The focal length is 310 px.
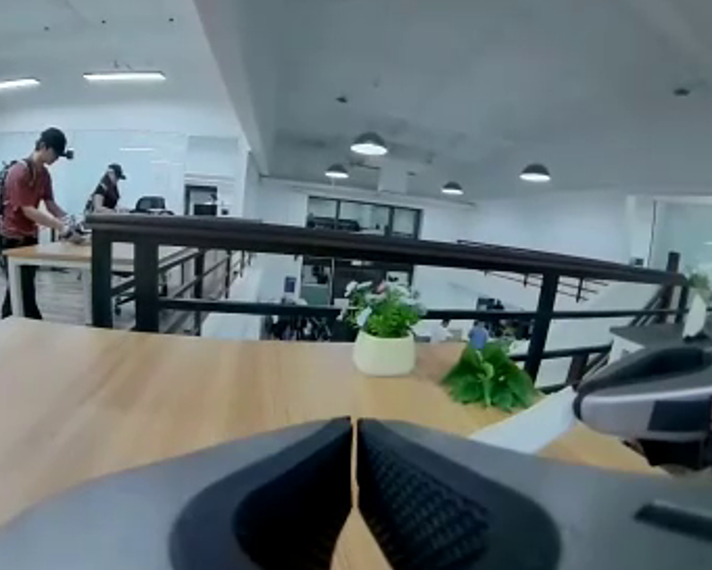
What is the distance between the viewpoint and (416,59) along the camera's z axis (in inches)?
143.62

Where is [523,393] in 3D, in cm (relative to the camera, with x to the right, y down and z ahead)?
(30.4, 20.1, 52.8)

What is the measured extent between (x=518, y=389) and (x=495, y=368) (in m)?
0.07

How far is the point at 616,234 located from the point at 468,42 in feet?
12.63

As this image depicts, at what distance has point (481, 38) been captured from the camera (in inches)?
119.66

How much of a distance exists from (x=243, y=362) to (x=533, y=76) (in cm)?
495.5

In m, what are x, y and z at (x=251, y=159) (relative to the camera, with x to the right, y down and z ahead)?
(-1.811, -2.168, 5.053)

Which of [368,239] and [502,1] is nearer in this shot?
[368,239]

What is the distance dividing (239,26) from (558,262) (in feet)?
7.01

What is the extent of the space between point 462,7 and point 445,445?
409.8 cm

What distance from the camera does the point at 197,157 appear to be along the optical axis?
4.65 metres

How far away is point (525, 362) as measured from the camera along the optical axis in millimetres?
1211

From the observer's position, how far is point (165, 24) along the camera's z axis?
300.9 cm

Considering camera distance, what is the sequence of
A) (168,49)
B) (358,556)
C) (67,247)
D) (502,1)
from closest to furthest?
(358,556), (67,247), (502,1), (168,49)

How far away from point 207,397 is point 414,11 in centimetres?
407.1

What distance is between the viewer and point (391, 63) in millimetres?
3772

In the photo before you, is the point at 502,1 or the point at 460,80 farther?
the point at 460,80

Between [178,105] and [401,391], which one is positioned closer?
[401,391]

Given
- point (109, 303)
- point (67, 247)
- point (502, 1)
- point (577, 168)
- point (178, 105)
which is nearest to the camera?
point (109, 303)

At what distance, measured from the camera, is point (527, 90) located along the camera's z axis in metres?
3.82

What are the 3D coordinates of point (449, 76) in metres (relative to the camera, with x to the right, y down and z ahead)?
(1.367, -2.983, 3.892)

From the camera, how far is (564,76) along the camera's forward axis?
129.29 inches

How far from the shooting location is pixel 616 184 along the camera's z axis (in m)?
4.39
